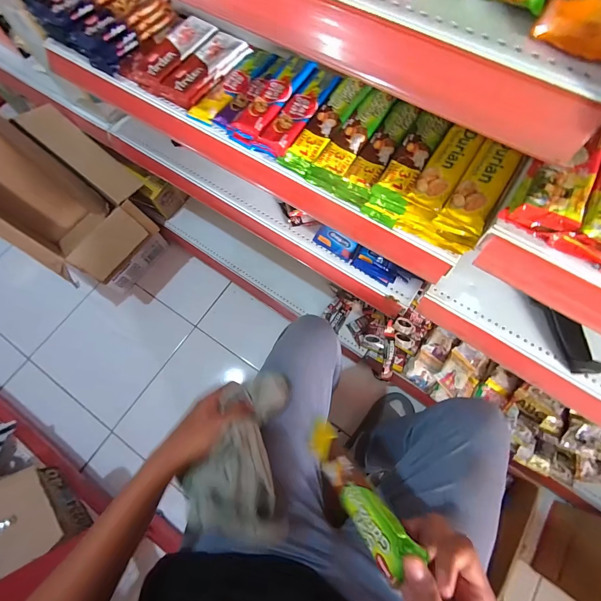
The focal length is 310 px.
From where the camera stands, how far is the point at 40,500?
0.610 metres

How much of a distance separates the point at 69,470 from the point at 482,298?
47.35 inches

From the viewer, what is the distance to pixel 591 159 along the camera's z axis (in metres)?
0.317

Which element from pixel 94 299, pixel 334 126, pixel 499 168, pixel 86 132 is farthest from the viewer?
pixel 94 299

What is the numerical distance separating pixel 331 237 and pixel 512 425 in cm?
67.6

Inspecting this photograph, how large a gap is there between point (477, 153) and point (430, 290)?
8.88 inches

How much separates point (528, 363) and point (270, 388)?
0.430 metres

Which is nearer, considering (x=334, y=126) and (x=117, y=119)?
(x=334, y=126)

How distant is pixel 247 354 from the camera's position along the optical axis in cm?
111.3

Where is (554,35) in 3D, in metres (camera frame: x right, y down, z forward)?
(0.180, -0.188, 0.217)

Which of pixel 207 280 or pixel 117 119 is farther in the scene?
pixel 207 280

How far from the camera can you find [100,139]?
0.883 meters

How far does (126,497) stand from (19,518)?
509 mm

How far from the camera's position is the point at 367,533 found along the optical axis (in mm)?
286

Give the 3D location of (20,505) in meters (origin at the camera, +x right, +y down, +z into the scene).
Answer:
(-0.556, 0.408, 0.609)

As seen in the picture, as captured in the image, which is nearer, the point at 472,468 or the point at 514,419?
the point at 472,468

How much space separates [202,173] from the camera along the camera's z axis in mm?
756

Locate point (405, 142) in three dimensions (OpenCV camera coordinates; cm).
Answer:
(15.1, -22.8, 44.3)

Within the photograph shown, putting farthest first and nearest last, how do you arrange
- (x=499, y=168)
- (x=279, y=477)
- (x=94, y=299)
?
1. (x=94, y=299)
2. (x=279, y=477)
3. (x=499, y=168)

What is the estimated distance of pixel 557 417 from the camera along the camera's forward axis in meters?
0.778

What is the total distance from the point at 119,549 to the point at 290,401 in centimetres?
24.8

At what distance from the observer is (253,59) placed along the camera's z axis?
0.566m

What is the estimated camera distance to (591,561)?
0.694 meters
